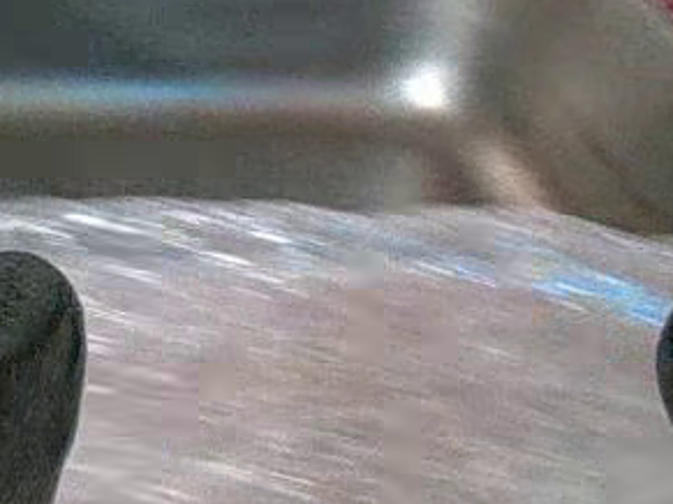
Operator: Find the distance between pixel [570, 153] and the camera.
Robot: Approx. 48.9cm
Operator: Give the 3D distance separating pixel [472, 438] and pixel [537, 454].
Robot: Approx. 1.2cm
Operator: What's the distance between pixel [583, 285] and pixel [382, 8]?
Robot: Approx. 37.2cm
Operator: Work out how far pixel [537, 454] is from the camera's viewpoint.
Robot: Approx. 16.4cm
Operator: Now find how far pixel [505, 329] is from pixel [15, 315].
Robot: Approx. 11.8cm
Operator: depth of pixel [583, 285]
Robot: Approx. 19.8cm
